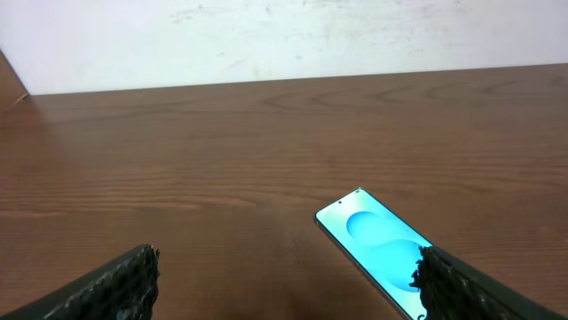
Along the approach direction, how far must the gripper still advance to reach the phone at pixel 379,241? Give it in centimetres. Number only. 13.9
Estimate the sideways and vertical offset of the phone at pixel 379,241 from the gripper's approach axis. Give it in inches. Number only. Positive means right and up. 3.5, -4.5
